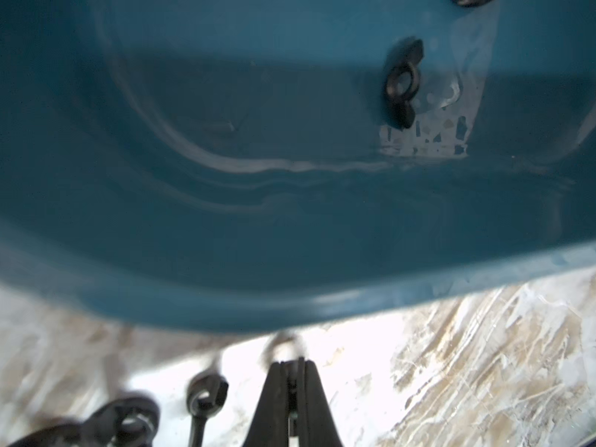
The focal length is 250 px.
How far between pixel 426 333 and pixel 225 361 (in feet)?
0.357

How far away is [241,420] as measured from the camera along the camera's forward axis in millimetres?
112

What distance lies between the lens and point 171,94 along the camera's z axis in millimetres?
71

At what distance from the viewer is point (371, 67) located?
8.9 centimetres

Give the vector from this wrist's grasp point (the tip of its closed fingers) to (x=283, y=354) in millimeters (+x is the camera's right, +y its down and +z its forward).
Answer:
(-5, 2, 18)

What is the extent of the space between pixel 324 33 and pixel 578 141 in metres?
0.137

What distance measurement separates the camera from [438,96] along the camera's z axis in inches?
3.89

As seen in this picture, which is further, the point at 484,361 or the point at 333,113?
the point at 484,361

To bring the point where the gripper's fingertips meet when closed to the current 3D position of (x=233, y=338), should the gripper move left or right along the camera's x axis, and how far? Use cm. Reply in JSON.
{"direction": "left", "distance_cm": 2.5}

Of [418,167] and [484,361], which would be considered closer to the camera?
[418,167]

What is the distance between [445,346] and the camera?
0.486 feet

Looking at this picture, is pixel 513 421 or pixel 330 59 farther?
pixel 513 421

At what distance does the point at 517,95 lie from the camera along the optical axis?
0.370 feet

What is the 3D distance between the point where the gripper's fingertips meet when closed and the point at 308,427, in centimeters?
3.3

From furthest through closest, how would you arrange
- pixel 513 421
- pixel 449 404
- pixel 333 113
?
pixel 513 421 → pixel 449 404 → pixel 333 113

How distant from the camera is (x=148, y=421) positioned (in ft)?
0.303

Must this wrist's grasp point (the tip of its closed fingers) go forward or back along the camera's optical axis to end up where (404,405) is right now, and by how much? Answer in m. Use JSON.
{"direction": "forward", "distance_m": 0.056}

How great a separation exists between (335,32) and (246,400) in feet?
0.458

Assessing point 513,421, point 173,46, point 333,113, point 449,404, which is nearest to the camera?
point 173,46

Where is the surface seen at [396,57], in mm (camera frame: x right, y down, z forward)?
(34, -54, 90)

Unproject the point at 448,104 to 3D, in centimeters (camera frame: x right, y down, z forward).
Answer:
(5.9, -4.3, 10.1)

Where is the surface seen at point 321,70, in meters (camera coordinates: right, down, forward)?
(0.007, -0.047, 0.085)

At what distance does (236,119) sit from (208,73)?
0.014 meters

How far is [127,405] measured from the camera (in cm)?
9.1

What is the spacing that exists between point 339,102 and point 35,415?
0.483 feet

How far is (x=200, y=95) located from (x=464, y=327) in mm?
175

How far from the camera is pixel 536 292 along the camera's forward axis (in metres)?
0.166
